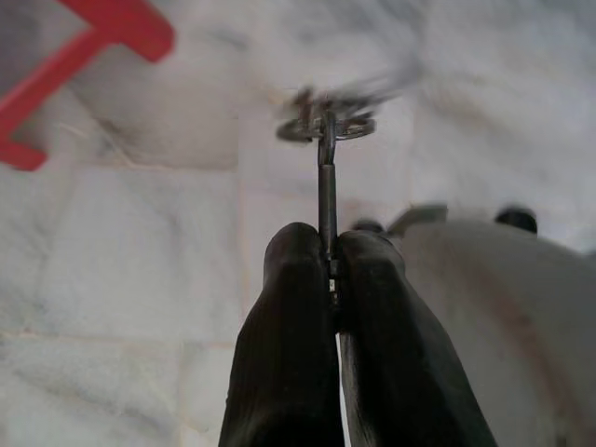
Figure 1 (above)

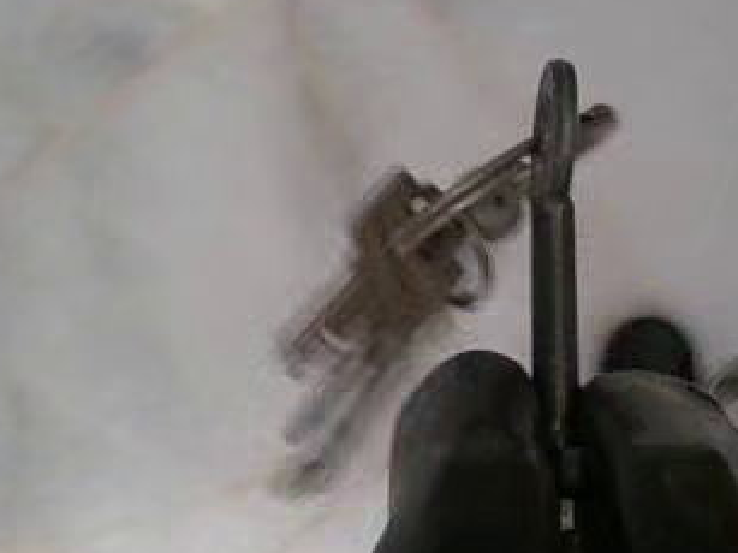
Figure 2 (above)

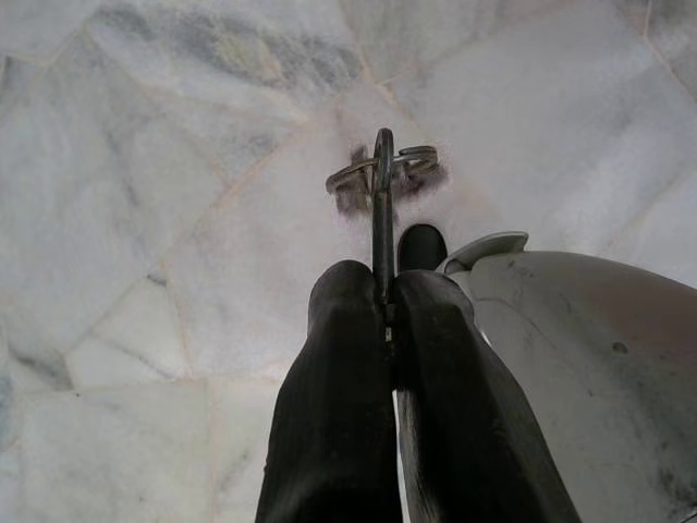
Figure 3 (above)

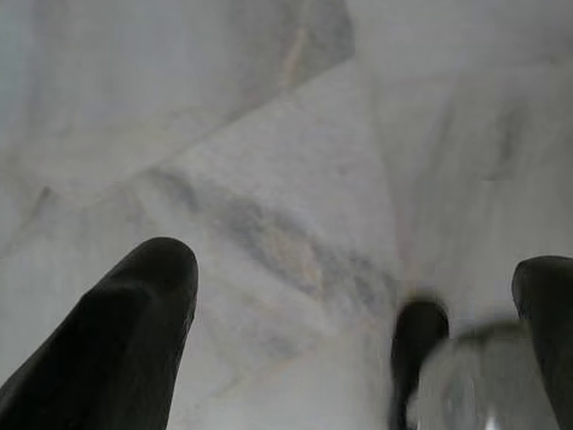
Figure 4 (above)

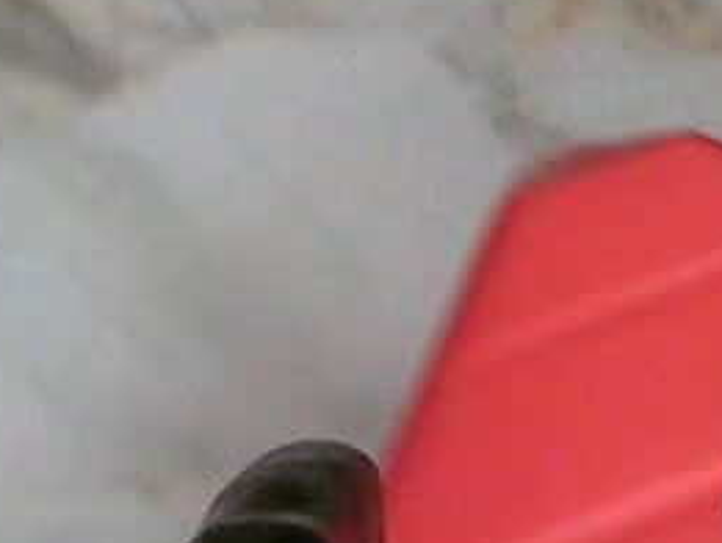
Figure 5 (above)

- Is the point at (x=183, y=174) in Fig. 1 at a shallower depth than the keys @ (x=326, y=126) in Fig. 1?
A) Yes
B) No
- B
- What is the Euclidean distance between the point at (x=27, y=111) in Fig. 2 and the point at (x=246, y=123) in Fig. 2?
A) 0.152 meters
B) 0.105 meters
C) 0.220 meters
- A
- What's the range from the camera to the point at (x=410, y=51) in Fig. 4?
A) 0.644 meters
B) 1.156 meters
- A
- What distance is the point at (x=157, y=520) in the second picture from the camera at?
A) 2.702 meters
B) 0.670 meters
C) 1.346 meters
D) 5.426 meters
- B
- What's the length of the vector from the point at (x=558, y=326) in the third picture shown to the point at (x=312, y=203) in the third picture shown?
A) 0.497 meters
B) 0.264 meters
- A
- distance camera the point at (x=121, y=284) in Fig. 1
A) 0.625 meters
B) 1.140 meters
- A
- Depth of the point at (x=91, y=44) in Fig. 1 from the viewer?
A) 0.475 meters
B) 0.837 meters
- A
